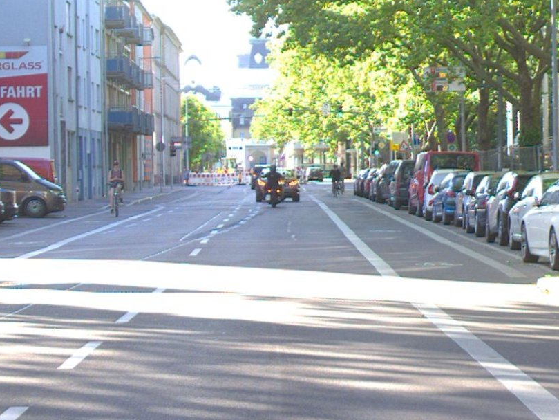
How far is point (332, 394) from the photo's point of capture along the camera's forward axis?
49.8 feet

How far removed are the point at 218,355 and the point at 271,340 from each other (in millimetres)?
1690

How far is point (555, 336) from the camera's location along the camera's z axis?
20429 millimetres

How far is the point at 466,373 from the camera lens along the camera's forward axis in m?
17.1

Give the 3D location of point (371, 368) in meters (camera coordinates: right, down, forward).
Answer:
(0.67, 1.15, 17.26)

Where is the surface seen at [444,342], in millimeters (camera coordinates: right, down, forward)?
(1401, 1110, 20043)

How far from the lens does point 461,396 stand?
1518 cm

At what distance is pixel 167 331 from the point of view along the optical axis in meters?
20.9

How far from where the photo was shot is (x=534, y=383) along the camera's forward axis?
52.5ft

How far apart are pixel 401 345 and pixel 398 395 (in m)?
4.14

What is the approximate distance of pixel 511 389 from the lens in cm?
1564

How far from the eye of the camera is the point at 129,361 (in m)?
17.8

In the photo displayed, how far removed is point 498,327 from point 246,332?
2.45 m

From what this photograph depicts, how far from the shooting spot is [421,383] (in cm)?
1603

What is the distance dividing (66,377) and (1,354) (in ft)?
6.80

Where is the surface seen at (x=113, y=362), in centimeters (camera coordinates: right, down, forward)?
(-123, 112, 1775)

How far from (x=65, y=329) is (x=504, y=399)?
268 inches
